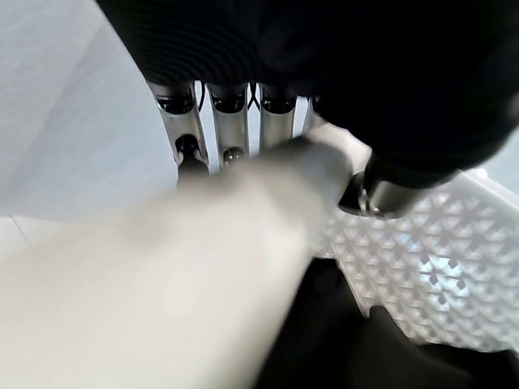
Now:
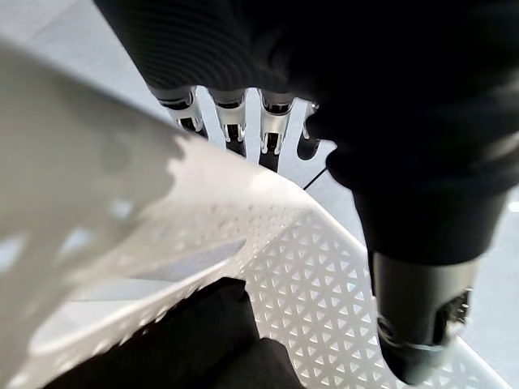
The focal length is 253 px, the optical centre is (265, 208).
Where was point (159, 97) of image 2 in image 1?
on the gripper
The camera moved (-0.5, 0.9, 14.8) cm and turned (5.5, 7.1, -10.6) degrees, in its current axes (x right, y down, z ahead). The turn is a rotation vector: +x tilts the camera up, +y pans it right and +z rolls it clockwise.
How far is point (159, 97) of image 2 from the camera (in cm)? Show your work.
Match in image 1: it moves with the camera, so can't triangulate
Depth ≈ 11.8 cm
